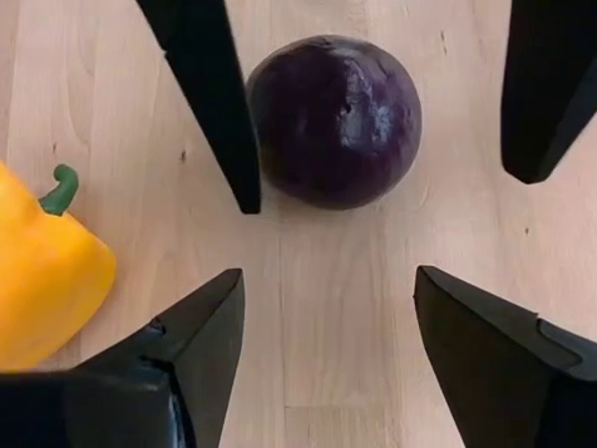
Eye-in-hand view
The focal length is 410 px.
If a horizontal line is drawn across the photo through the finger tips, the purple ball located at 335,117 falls above it.
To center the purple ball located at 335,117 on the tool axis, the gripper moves 6 mm right and 41 mm up.
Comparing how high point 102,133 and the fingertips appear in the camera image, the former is higher.
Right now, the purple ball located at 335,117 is 59 mm from the gripper tips.
